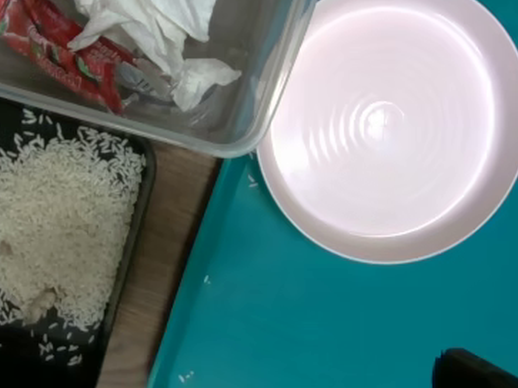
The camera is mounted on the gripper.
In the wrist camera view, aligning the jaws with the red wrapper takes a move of 103 millimeters left and 50 millimeters up.
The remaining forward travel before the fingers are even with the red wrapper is 199 millimeters.
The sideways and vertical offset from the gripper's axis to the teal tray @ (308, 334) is 68 millimeters right and 164 millimeters down.
